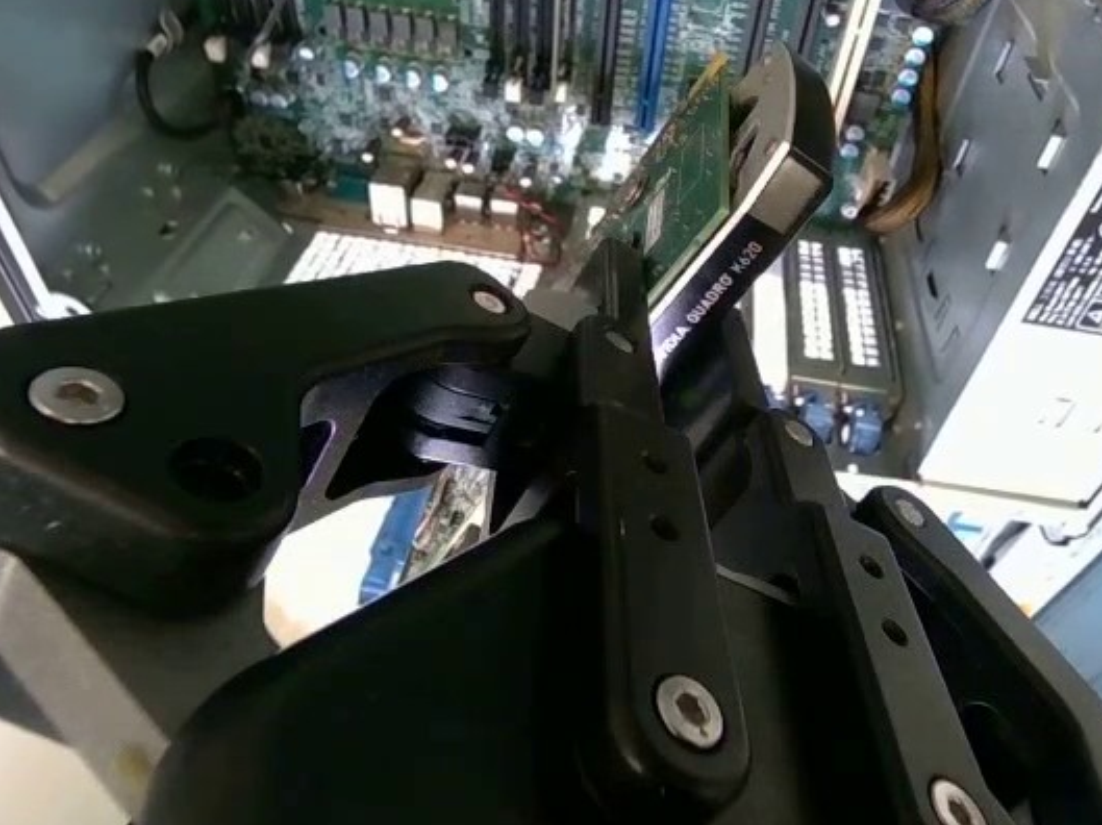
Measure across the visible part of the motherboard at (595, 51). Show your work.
Physical size ≈ 30.4 cm
Opposite edges: (234, 51), (928, 51)
Size in pixels = 928 − 234 = 694 px
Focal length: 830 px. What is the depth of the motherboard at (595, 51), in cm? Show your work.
Distance = focal length × physical size ÷ size in pixels = 830 × 30.4 ÷ 694 = 36.4 cm
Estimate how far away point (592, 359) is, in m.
0.113
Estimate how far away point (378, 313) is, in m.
0.095
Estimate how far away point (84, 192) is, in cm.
30.7
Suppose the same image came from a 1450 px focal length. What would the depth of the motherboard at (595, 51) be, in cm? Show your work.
Distance = focal length × physical size ÷ size in pixels = 1450 × 30.4 ÷ 694 = 63.5 cm
